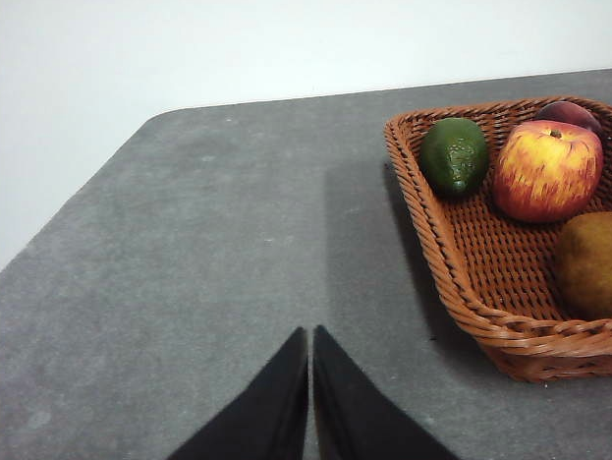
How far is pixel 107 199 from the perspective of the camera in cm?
46.8

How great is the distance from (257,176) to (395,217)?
16.8 centimetres

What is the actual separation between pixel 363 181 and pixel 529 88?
1.151 feet

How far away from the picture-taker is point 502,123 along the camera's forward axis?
16.10 inches

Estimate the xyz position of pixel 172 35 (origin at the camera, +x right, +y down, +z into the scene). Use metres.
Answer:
(-0.193, -0.281, 0.654)

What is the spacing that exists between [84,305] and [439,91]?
0.554 m

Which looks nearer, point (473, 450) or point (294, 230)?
point (473, 450)

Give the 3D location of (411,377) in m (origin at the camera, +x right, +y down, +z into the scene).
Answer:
(0.058, 0.081, 0.244)

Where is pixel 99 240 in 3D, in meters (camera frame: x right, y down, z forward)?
(-0.183, 0.009, 0.399)

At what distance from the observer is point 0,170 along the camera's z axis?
75.9cm

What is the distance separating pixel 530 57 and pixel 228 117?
1.516ft

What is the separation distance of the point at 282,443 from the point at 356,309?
0.215 m

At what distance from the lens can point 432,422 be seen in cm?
22.1

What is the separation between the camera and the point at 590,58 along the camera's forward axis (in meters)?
0.673

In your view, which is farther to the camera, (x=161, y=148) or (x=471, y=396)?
(x=161, y=148)

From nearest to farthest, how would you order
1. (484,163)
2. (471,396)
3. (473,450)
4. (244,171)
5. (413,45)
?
(473,450), (471,396), (484,163), (244,171), (413,45)

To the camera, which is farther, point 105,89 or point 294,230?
point 105,89

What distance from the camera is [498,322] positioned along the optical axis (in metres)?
0.192

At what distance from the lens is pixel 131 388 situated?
0.258 metres

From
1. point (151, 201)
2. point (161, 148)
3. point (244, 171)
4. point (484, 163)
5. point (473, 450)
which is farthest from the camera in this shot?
point (161, 148)

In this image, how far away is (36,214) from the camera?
0.804 meters

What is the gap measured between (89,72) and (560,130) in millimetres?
646

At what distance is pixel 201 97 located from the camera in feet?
2.290
